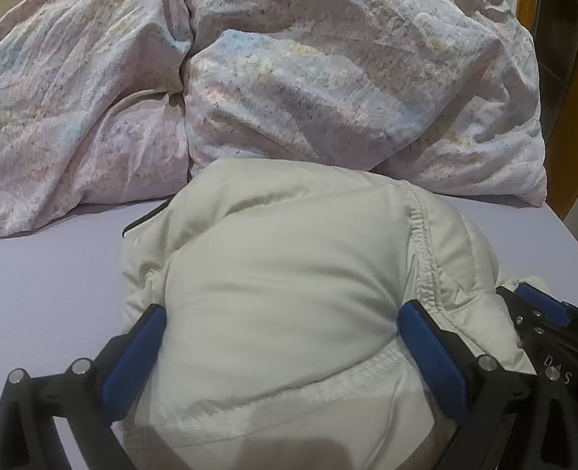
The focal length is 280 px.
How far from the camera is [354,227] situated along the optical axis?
4.25 inches

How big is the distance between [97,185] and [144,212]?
6.1 centimetres

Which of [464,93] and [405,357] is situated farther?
[464,93]

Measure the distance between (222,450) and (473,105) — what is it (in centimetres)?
39.3

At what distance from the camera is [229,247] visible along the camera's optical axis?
10.5cm

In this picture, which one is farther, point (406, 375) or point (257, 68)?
point (257, 68)

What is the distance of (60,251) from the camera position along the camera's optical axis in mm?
197

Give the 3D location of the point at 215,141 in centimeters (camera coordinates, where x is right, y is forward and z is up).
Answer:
(-7.0, 24.4, 8.8)

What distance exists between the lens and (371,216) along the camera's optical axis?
0.113 m

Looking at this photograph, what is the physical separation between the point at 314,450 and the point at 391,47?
30.8 cm

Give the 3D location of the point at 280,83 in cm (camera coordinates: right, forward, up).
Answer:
(-0.7, 22.4, 13.8)

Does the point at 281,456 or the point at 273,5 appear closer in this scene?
the point at 281,456

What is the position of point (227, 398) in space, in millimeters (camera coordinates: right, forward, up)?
(-20, 78, -54)

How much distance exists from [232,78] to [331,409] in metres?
0.256

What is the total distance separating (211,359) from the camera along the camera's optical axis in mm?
84

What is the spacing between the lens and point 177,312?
101 millimetres

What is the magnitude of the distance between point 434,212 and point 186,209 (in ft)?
0.401

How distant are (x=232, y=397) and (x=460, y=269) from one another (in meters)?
0.114

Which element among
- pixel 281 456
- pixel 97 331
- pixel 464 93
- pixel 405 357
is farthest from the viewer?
pixel 464 93

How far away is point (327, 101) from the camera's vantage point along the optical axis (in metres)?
0.235

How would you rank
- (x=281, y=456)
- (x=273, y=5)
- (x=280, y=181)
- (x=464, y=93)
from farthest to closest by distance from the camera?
(x=464, y=93), (x=273, y=5), (x=280, y=181), (x=281, y=456)

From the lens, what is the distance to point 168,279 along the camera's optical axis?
0.375 ft

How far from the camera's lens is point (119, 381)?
64 millimetres
